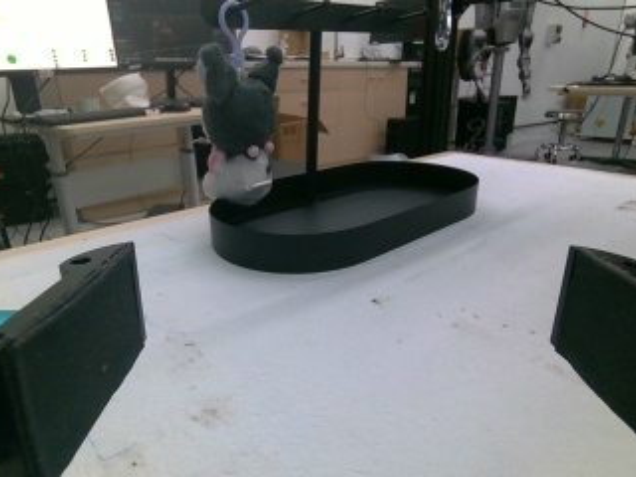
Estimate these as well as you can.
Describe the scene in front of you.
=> A black stand with an oval tray base sits on a white, slightly marked table, and a dark grey and white plush toy hangs from it by a pale purple clip. My two black gripper fingers show at the left and right edges. Behind the table is a room that looks like a lab, with desks, a lit monitor, wooden cabinets and some robotic equipment.
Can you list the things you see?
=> I see a plush keychain on a black stand with a tray base, a white tabletop, two black gripper fingers, a bright monitor, desks, cabinets and a stool.
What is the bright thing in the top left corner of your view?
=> A monitor screen
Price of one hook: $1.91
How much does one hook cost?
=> One hook costs $1.91.
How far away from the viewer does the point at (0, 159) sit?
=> The depth is 2.21 m.
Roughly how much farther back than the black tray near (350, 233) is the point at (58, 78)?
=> It's 1.30 m farther away.
